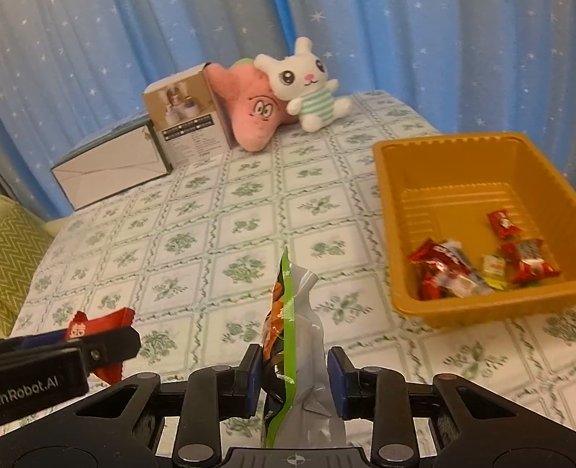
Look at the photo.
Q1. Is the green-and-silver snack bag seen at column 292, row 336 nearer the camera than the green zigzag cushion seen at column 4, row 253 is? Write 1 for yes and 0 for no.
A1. 1

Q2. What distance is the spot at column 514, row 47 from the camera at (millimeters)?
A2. 640mm or so.

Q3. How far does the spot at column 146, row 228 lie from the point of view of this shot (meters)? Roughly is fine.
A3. The depth is 0.53m.

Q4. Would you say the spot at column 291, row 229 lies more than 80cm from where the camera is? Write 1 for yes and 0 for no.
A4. 0

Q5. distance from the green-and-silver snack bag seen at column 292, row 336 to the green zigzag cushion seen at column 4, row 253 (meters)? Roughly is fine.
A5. Best guess: 1.38m.

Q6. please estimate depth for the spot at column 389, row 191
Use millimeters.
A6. It's about 334mm away.

